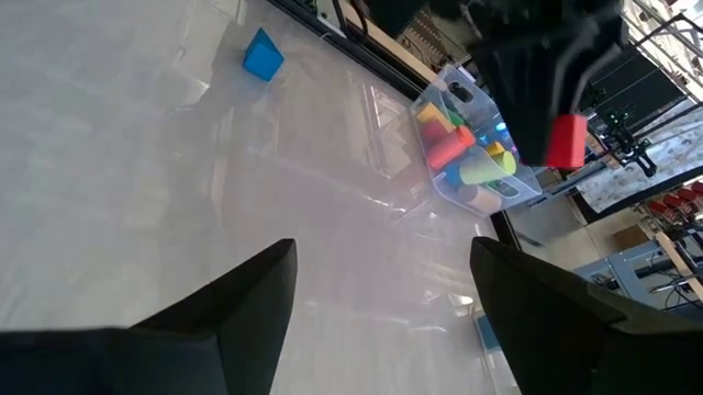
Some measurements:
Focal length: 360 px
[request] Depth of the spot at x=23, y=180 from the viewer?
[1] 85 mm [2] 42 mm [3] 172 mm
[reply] [3] 172 mm
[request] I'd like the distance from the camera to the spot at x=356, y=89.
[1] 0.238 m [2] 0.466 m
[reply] [2] 0.466 m
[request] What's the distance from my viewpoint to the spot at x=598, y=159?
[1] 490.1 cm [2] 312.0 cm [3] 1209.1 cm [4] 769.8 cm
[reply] [2] 312.0 cm
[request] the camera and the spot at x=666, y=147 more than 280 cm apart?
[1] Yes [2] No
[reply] [1] Yes
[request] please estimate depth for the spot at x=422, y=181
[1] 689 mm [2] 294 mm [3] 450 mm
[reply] [3] 450 mm
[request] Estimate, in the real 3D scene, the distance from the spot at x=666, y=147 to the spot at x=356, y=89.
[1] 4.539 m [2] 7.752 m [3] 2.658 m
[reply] [1] 4.539 m
